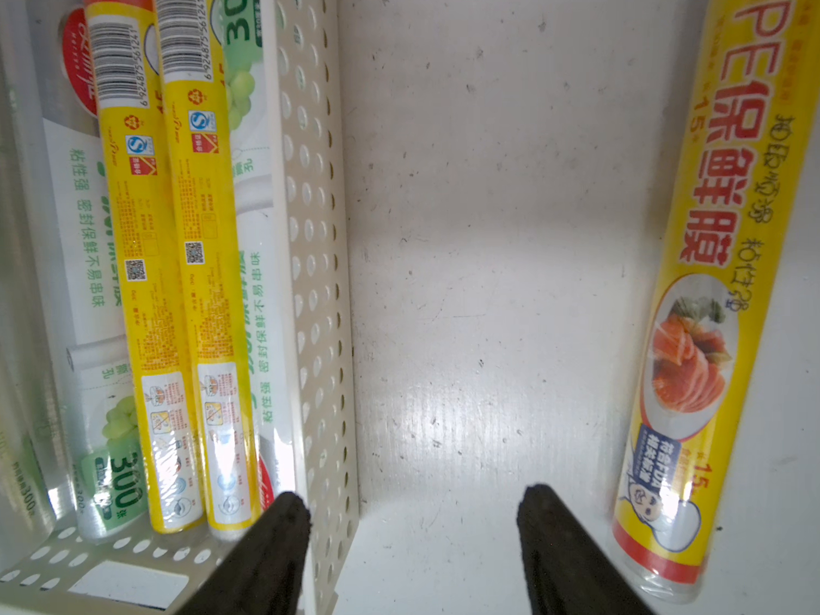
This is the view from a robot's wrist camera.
Query: What lateral correction lines the TCP up with the yellow roll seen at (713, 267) (centimetres)? Positive means right.
Result: 12
Query: In the wrist camera image, does the gripper need to move up or down to point straight at the yellow roll?
Result: up
Query: How far ahead of the fingertips, along the approach axis, is the yellow roll (centimetres)?
Result: 8
